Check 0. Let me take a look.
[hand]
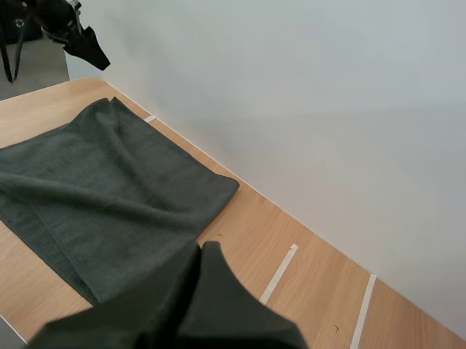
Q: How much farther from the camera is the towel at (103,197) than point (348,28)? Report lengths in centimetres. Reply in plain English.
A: The gap is 12.8 centimeters.
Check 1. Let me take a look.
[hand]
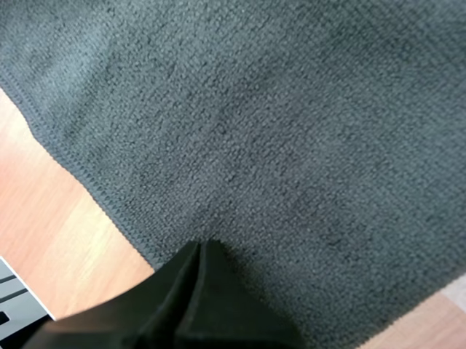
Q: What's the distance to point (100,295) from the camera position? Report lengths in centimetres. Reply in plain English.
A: Somewhere near 14.0 centimeters.
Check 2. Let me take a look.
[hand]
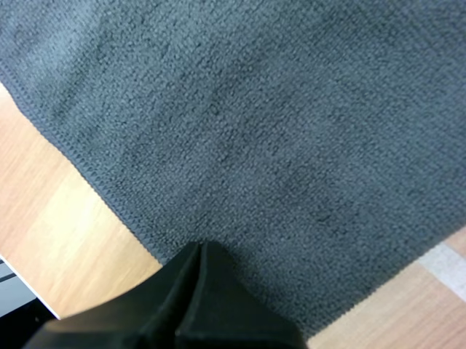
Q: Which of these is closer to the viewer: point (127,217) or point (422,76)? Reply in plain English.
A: Point (422,76) is nearer the lens.
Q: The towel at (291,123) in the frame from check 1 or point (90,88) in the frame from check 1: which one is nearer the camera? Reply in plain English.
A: The towel at (291,123) in the frame from check 1 is closer.
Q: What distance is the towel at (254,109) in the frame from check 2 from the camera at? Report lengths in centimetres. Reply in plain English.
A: The towel at (254,109) in the frame from check 2 sits about 10.5 centimeters away.
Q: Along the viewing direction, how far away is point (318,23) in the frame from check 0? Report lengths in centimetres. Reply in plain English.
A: It's 38.7 centimeters away.
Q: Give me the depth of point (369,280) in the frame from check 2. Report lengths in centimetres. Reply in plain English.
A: Depth: 9.7 centimeters.
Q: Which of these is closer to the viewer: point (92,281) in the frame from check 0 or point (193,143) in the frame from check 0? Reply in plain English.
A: Point (92,281) in the frame from check 0.
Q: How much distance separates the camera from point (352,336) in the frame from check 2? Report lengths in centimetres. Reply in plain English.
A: Point (352,336) in the frame from check 2 sits about 11.4 centimeters away.
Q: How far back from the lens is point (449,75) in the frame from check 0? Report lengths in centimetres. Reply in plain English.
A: That's 33.7 centimeters.
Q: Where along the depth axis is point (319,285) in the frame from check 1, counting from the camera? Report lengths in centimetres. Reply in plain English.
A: Depth: 9.7 centimeters.
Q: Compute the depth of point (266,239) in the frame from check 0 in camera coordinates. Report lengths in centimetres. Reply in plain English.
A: Close to 55.4 centimeters.
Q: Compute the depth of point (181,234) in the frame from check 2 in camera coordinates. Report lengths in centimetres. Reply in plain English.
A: It's about 11.4 centimeters away.
